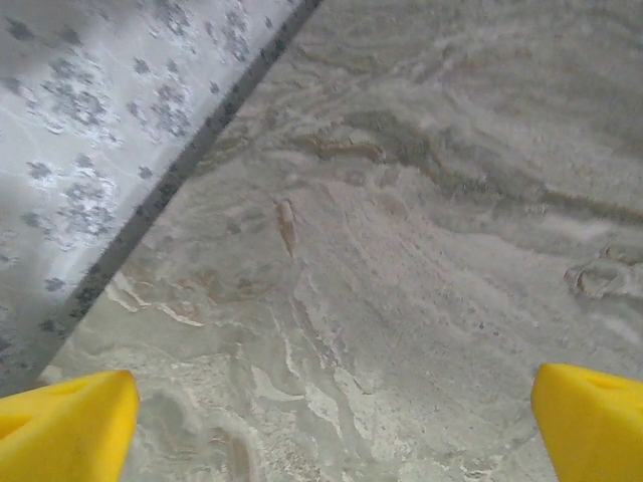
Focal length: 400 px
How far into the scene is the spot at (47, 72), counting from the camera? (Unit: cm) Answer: approximately 26 centimeters
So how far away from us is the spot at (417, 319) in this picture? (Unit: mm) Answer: approximately 229 millimeters
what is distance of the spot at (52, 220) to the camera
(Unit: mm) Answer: approximately 289 millimeters
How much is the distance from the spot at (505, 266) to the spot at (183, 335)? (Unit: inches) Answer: approximately 8 inches
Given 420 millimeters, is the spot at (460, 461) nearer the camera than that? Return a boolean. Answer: true
